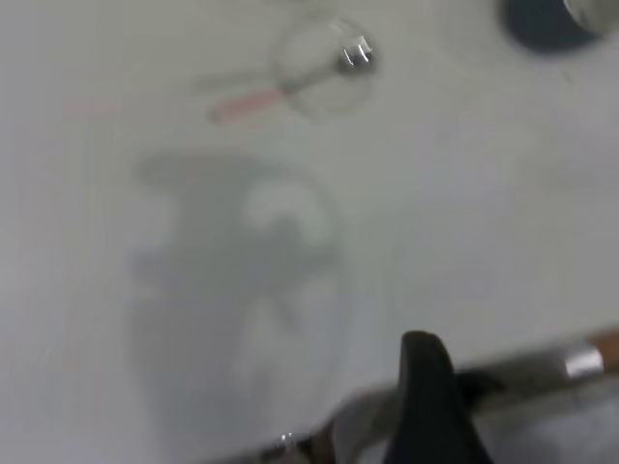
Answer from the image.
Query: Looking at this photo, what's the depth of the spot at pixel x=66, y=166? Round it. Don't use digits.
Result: forty-seven centimetres
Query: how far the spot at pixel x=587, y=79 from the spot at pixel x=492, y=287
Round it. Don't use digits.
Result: twenty centimetres
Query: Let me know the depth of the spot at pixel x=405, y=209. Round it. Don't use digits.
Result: fifty-one centimetres
